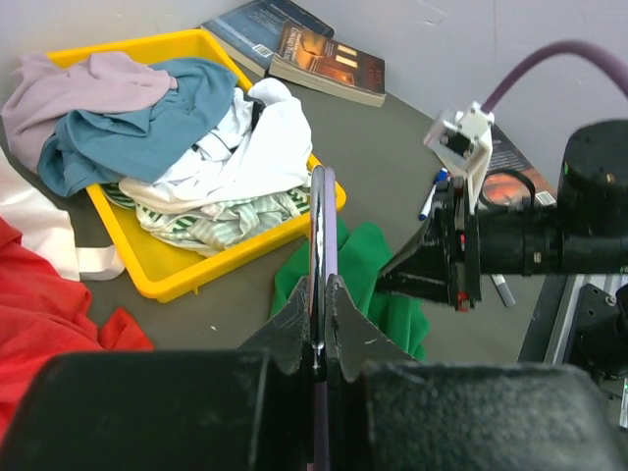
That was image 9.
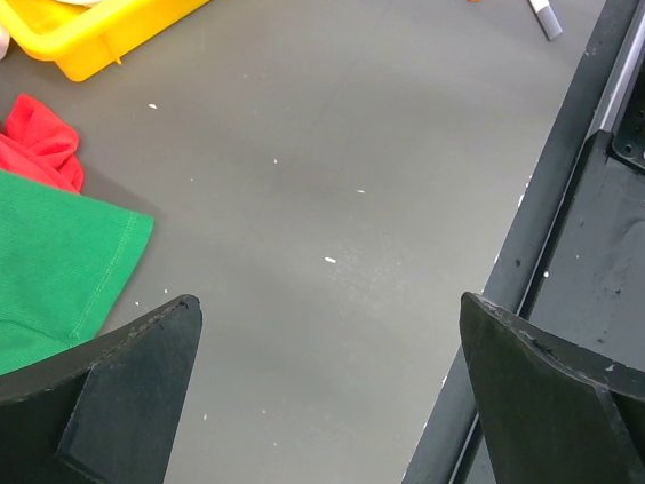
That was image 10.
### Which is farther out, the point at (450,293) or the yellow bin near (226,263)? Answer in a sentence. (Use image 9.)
Of the point at (450,293) and the yellow bin near (226,263), the one sitting further away is the yellow bin near (226,263).

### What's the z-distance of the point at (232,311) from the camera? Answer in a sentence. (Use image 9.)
The distance from the camera to the point at (232,311) is 41.5 cm.

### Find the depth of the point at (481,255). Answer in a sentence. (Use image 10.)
Seen from the camera, the point at (481,255) lies at a depth of 36.0 cm.

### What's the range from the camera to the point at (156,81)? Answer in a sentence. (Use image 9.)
The distance from the camera to the point at (156,81) is 46.9 cm.

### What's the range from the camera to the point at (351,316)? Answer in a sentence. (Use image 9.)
Looking through the camera, the point at (351,316) is about 10.1 cm away.

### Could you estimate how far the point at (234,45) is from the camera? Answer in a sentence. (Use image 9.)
The z-distance from the camera to the point at (234,45) is 64.6 cm.

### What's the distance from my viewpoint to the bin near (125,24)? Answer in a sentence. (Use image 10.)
The range from the camera to the bin near (125,24) is 33.0 cm.

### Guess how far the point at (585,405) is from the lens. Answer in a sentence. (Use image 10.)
The camera is separated from the point at (585,405) by 7.5 cm.

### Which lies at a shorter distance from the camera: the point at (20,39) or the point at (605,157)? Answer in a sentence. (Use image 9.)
Between the point at (20,39) and the point at (605,157), the one more in the foreground is the point at (605,157).

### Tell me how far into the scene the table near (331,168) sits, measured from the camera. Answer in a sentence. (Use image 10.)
In camera coordinates, the table near (331,168) has a depth of 36.2 cm.

